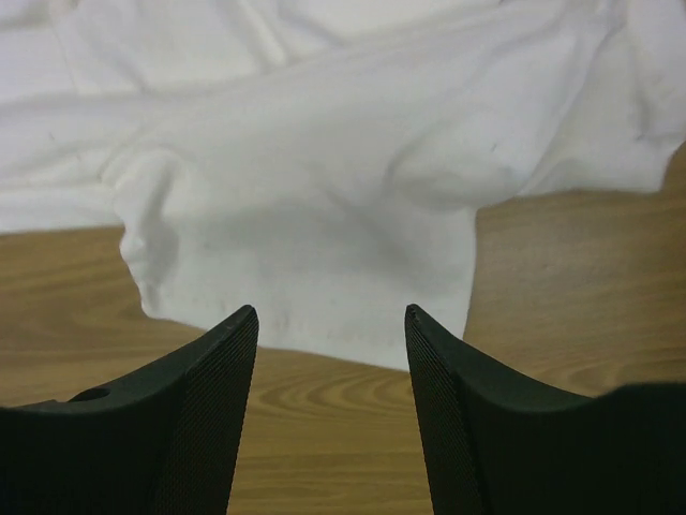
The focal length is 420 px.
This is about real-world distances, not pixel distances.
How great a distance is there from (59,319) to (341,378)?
182 millimetres

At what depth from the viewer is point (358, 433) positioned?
0.257 metres

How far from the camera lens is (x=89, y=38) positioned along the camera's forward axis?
20.1 centimetres

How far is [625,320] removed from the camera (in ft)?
0.701

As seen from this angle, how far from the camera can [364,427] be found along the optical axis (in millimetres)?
255

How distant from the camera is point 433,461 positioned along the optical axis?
10.2 centimetres

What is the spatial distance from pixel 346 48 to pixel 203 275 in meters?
0.141

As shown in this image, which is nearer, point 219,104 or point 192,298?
point 219,104

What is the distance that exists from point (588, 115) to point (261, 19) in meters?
0.150

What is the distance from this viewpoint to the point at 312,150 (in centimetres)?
20.7

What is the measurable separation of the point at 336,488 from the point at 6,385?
235 millimetres

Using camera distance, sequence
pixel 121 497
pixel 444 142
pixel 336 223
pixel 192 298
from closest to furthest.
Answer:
1. pixel 121 497
2. pixel 444 142
3. pixel 336 223
4. pixel 192 298

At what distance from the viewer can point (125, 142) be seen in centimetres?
21.4

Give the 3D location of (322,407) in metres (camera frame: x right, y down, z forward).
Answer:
(-0.015, 0.089, 0.255)

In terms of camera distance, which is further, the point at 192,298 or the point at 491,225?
the point at 192,298

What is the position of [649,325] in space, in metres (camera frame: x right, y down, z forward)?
(0.155, 0.034, 0.213)

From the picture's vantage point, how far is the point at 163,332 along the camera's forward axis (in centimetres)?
25.5

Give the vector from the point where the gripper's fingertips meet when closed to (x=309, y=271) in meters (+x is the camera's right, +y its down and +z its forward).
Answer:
(-0.014, -0.013, 0.081)

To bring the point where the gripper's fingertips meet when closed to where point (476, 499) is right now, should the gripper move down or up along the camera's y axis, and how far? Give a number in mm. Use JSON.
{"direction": "down", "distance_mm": 22}

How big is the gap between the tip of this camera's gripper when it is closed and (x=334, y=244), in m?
0.079

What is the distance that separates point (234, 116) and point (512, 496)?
0.633 feet

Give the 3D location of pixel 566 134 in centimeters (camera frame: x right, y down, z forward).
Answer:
(9.3, -5.3, 17.6)

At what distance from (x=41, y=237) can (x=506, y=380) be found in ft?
0.892

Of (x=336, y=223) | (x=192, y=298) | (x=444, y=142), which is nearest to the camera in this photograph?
(x=444, y=142)

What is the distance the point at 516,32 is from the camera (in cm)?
18.3

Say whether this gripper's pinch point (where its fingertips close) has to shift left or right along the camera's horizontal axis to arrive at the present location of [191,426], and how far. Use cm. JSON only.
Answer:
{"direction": "left", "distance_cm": 2.6}

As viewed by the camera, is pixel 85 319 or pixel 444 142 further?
pixel 85 319
